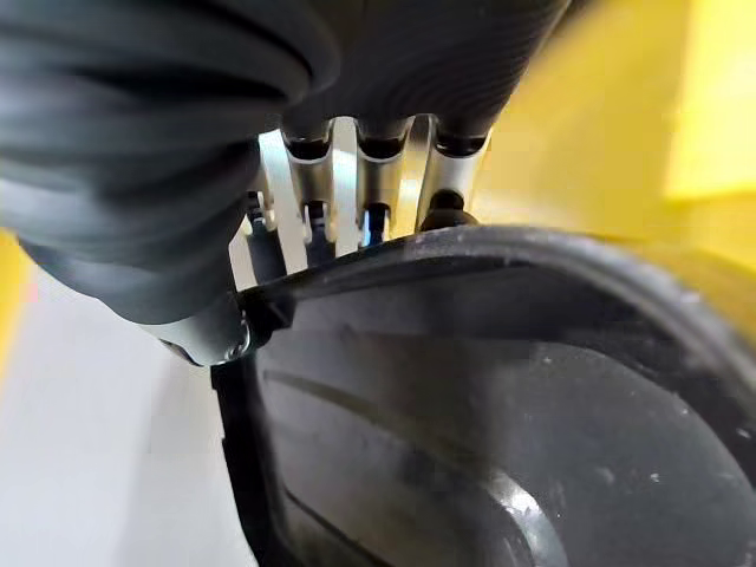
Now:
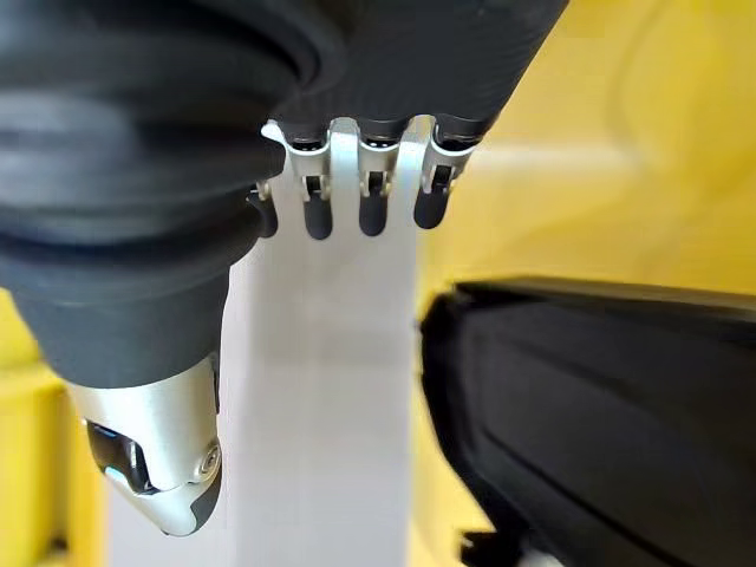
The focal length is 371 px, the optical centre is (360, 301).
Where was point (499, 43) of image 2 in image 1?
on the gripper
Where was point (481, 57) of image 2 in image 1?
on the gripper
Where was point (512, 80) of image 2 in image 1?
on the gripper
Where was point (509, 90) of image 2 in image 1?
on the gripper
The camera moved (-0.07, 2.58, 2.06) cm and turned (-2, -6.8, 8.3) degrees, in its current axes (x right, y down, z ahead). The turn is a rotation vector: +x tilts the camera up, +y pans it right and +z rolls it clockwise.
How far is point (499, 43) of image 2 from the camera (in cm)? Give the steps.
Same point in image 1: it moves with the camera, so can't triangulate
Estimated depth ≈ 6.7 cm
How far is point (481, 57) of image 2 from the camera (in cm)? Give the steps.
Same point in image 1: it moves with the camera, so can't triangulate
Estimated depth ≈ 7.1 cm
